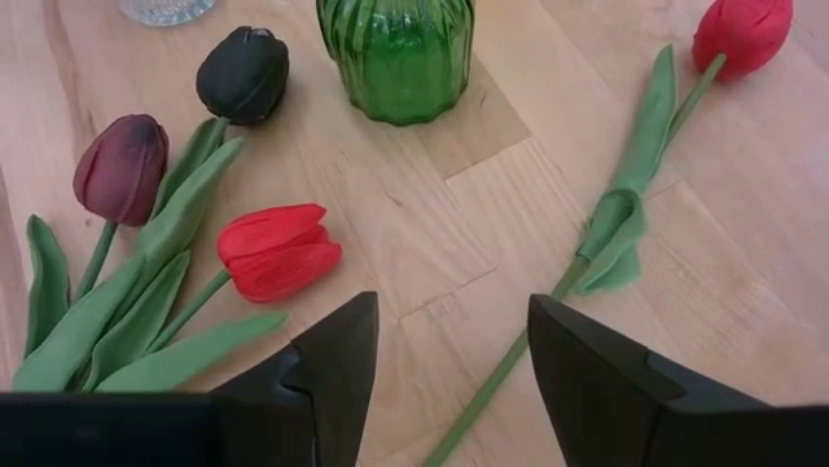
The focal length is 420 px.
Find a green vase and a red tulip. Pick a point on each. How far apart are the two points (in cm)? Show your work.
Green vase: at (394, 52), depth ≈ 15.9 cm
Red tulip: at (742, 30), depth ≈ 17.5 cm
Difference across the image ≈ 14.7 cm
Depth difference = 17.5 − 15.9 = 1.6 cm
Distance = √(difference across the image² + depth difference²) = √(14.7² + 1.6²) = 14.8 cm
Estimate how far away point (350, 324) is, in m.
0.08
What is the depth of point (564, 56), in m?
0.21
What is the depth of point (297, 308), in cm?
17.3
